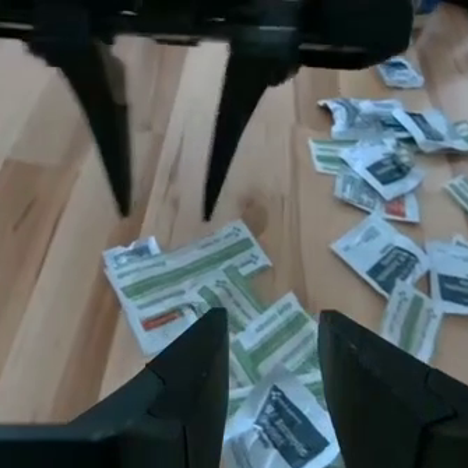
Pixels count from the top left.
- From the camera's view, does putting your hand on the right side of the green-striped strip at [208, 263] and pushing move the green-striped strip toward the small white packet at [382, 253]?
1. yes
2. no
- 2
- To fix the centring error on the small white packet at [382, 253], should the camera be rotated right or left?
1. left
2. right
- 2
